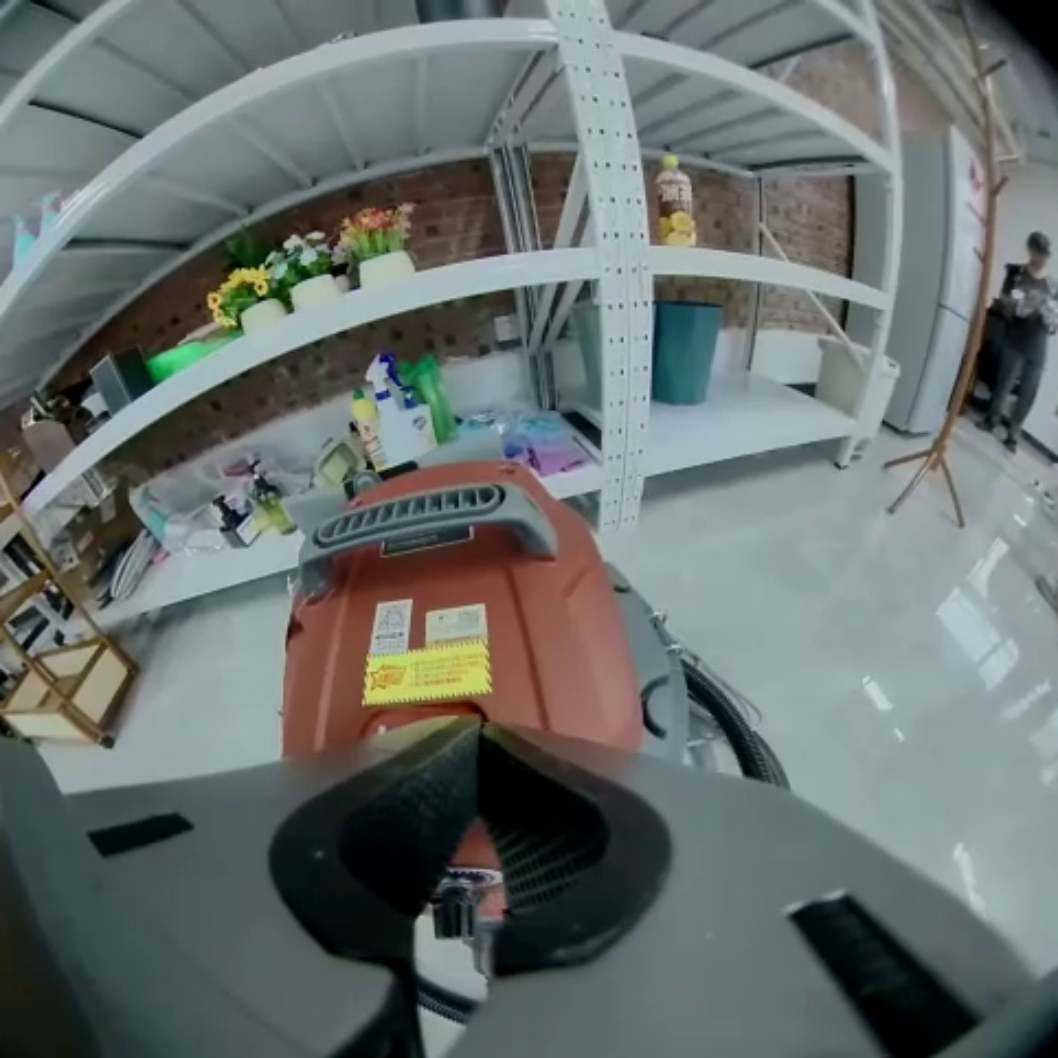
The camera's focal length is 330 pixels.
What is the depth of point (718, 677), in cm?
49.8
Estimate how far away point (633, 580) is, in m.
0.685
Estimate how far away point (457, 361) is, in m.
1.048
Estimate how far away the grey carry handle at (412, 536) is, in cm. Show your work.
True span: about 12.8 cm
Edges: (301, 555), (544, 514)
Span in the image = sqrt((544 - 301)^2 + (555 - 514)^2) = 246 px
Depth = focal length * true span / span in the image = 330 * 12.8 / 246 = 17.2 cm
